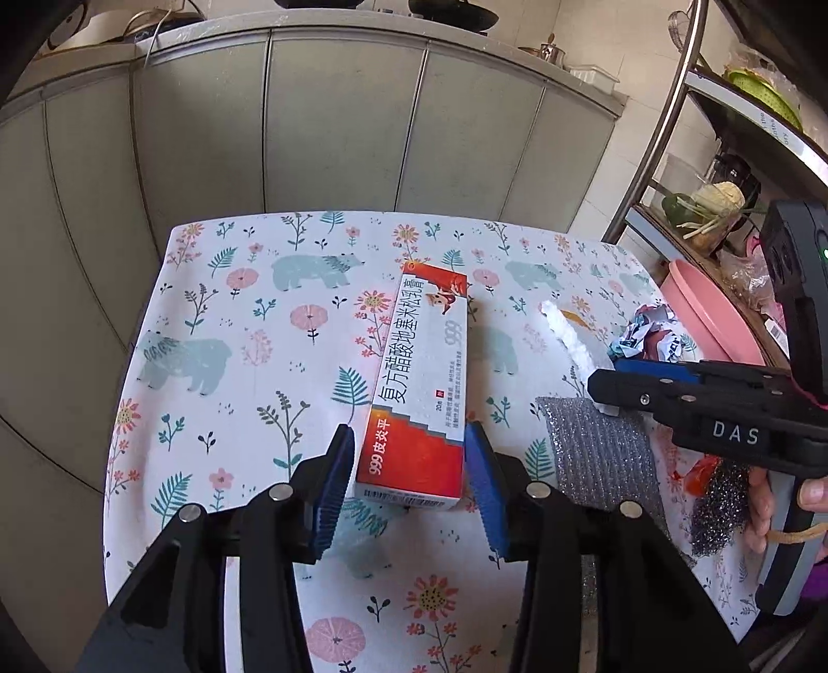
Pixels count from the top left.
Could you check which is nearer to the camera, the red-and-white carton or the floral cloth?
red-and-white carton
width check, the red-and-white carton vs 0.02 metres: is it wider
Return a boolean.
True
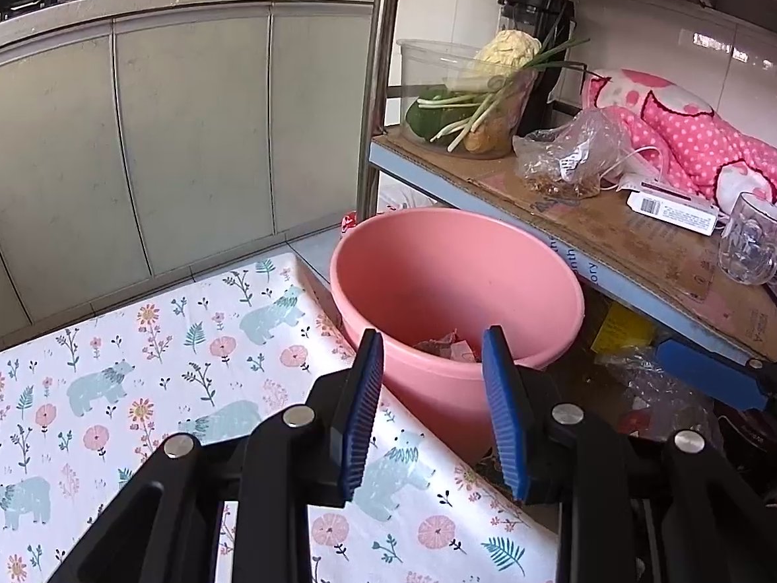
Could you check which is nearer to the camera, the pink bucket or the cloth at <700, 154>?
pink bucket
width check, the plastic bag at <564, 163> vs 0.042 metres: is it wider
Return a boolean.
True
